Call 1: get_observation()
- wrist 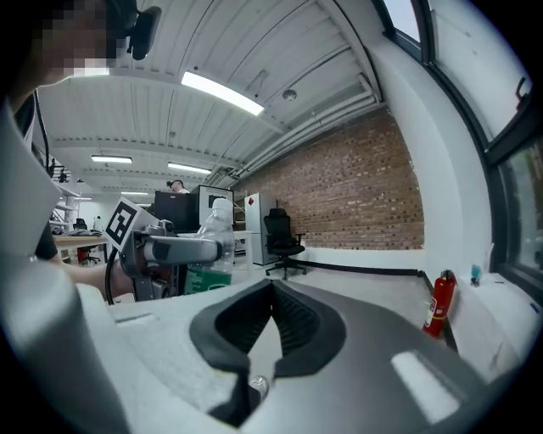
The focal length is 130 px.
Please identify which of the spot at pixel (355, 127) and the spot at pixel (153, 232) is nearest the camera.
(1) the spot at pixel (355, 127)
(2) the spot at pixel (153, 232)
(2) the spot at pixel (153, 232)
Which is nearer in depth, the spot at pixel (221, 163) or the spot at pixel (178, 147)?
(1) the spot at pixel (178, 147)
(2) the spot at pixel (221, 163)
(1) the spot at pixel (178, 147)
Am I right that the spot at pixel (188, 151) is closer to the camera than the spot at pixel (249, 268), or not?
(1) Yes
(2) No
(2) No
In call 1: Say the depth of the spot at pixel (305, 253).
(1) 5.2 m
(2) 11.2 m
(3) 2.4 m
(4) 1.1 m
(3) 2.4 m
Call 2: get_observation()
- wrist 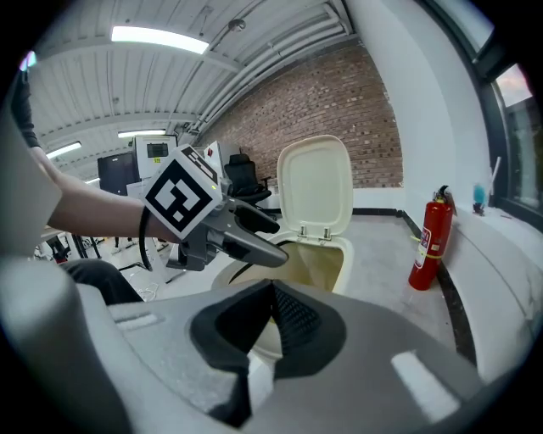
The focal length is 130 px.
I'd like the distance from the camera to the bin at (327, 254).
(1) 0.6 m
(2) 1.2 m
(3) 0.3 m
(3) 0.3 m
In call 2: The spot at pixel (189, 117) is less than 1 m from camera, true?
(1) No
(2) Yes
(1) No
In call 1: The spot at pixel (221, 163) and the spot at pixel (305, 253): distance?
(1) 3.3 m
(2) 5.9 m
(1) 3.3 m
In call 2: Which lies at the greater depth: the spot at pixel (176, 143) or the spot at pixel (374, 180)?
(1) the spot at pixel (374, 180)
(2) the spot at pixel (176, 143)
(1) the spot at pixel (374, 180)
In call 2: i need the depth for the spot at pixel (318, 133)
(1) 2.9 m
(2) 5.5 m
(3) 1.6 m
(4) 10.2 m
(3) 1.6 m
